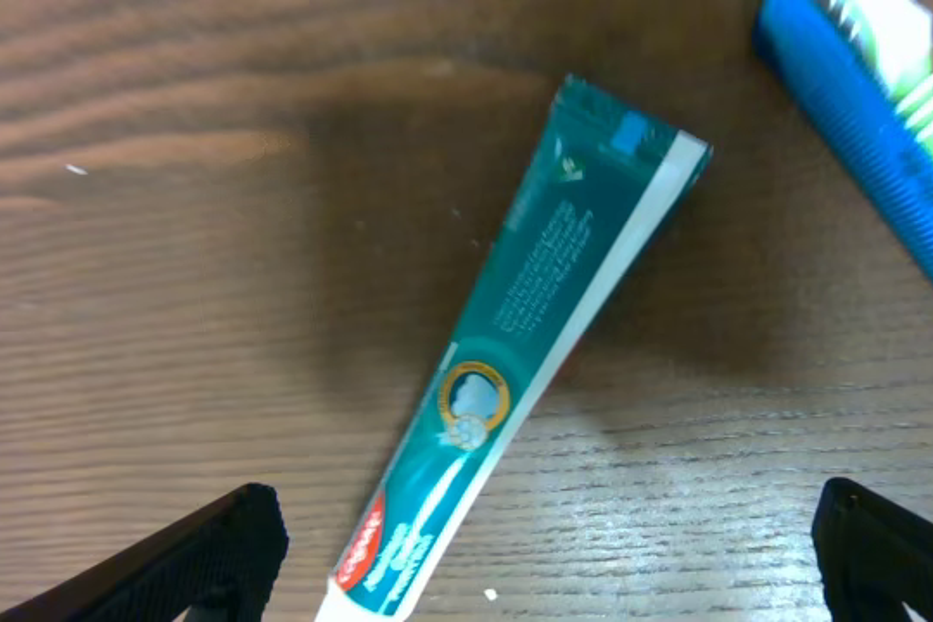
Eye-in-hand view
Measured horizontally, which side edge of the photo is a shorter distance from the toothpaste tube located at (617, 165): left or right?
Right
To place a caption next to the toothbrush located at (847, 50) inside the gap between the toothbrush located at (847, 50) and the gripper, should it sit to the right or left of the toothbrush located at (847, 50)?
Left
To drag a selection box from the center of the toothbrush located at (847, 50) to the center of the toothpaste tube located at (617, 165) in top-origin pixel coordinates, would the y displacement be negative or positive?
Positive
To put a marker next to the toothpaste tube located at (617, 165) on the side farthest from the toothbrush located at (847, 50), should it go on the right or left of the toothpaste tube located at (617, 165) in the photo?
Left
